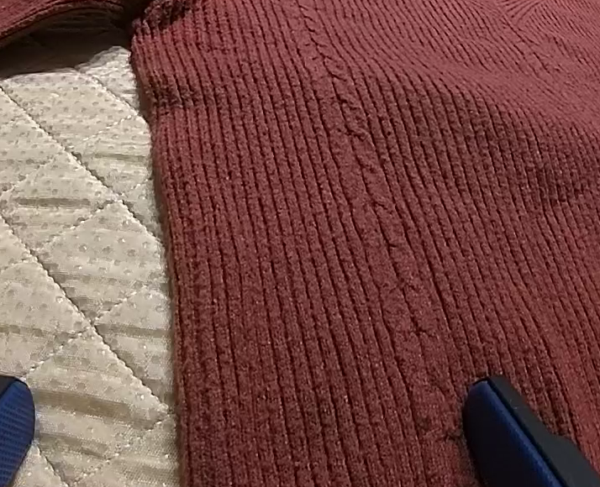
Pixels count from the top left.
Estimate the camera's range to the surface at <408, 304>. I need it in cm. Approx. 12.1 cm
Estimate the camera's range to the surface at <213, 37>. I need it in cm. Approx. 17.6 cm
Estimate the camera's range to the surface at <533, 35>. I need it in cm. Approx. 21.3 cm
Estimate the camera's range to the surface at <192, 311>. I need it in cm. Approx. 11.5 cm
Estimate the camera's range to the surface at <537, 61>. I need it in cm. Approx. 19.7 cm
